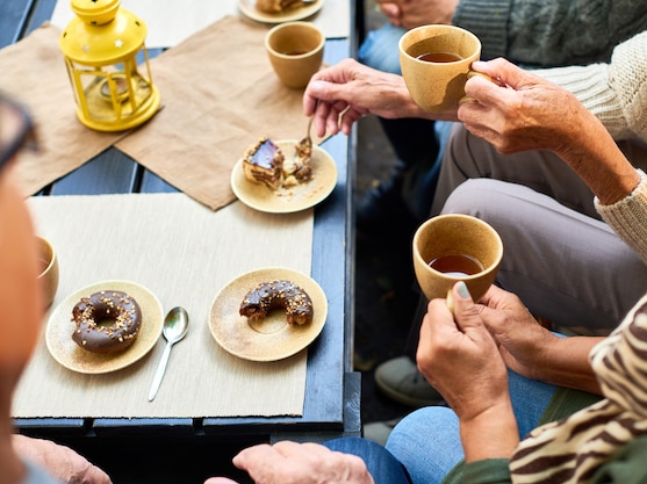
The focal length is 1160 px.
What's the camera's distance to point (407, 51)? No need to be exact. Looking through the camera, point (407, 51) is about 1.4 metres away.
Please tell me the depth of the metal teaspoon seen at (172, 338) as seen from the camera. No need to be exact. From where the picture was taken, the metal teaspoon seen at (172, 338) is about 1.4 metres away.
What distance separates the ceramic tea cup seen at (455, 254) from the camera? No need to be exact. From where the picture was taken, the ceramic tea cup seen at (455, 254) is about 1.3 metres away.
Find the depth of the ceramic plate seen at (267, 327). No need to be exact. Looking through the camera, the ceramic plate seen at (267, 327) is about 1.4 metres away.
More than 4 metres between the camera and point (301, 217)? No
Is point (472, 247) more in the foreground than point (333, 86)? Yes
Based on this photo, what's the distance between the ceramic tea cup seen at (455, 254) and point (407, 51)? No need to be exact. The distance separating the ceramic tea cup seen at (455, 254) and point (407, 51) is roughly 0.3 metres.
